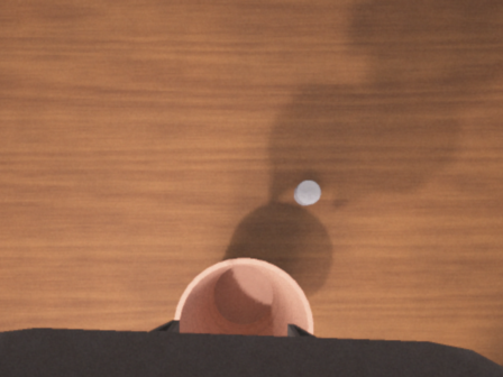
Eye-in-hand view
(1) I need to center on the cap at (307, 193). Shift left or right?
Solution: right
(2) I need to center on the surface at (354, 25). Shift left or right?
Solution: right
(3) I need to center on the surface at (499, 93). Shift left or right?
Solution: right
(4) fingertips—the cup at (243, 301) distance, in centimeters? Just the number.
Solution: 15.2
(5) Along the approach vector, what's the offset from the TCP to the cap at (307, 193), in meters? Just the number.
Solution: 0.138
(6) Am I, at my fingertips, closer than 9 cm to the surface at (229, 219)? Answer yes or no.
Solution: no
